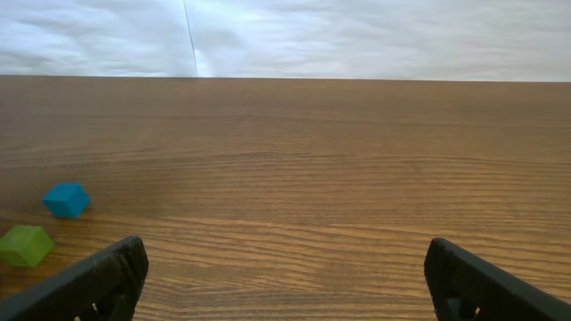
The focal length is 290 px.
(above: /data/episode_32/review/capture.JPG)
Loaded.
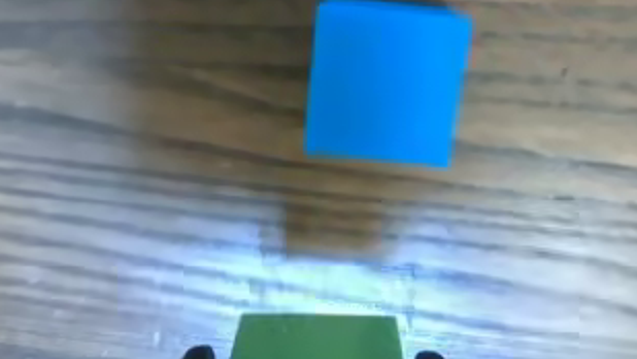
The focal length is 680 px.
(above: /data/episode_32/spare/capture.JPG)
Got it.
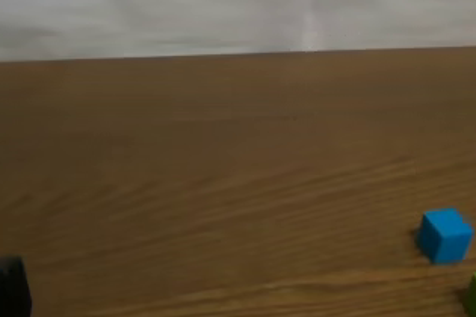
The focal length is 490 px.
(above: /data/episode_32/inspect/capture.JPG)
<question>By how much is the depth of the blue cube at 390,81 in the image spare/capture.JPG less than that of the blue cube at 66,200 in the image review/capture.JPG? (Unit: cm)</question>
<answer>18.1 cm</answer>
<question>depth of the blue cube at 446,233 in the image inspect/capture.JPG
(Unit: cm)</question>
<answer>about 34.0 cm</answer>
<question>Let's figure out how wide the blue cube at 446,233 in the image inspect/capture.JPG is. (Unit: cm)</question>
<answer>about 3.9 cm</answer>
